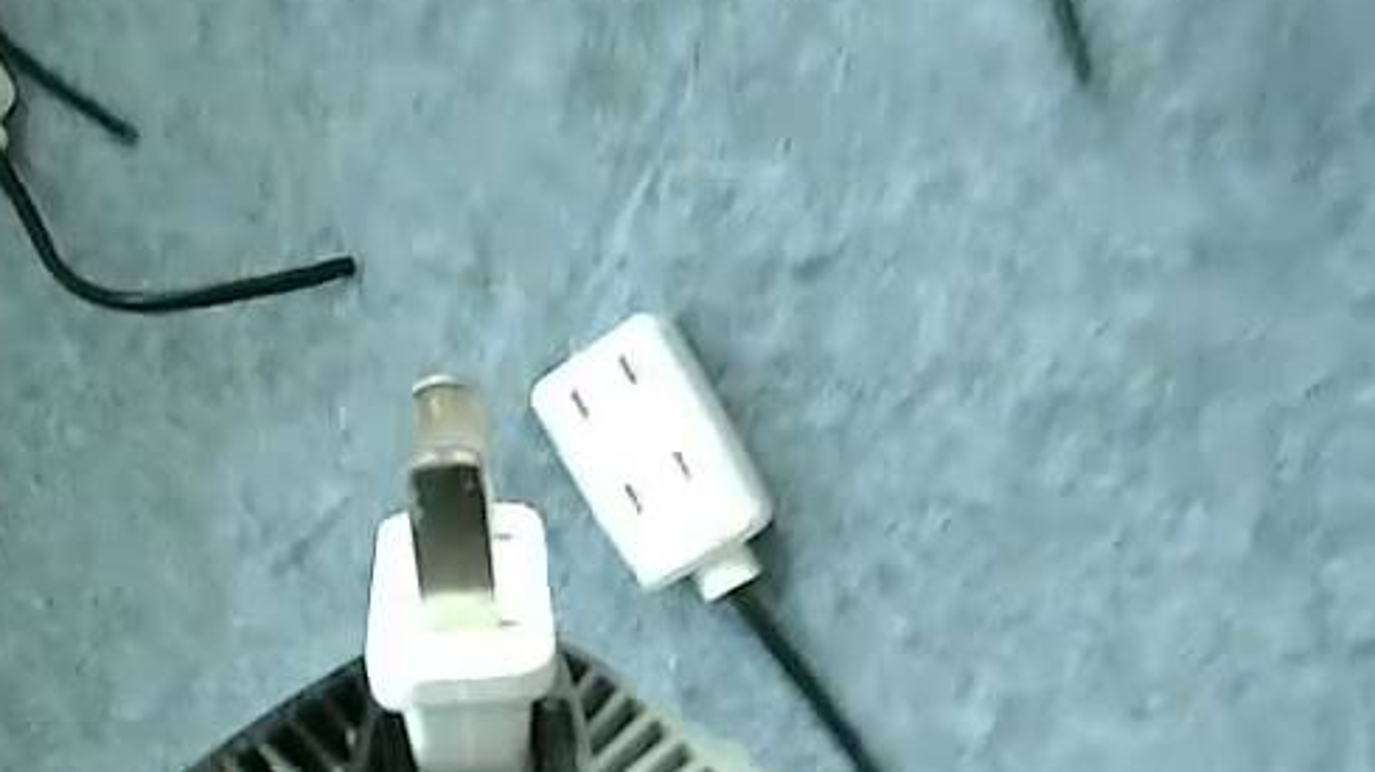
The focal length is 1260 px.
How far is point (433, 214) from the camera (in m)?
0.287
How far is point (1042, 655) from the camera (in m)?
0.243
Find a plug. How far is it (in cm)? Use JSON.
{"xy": [635, 425], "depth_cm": 25.1}
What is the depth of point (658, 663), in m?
0.272
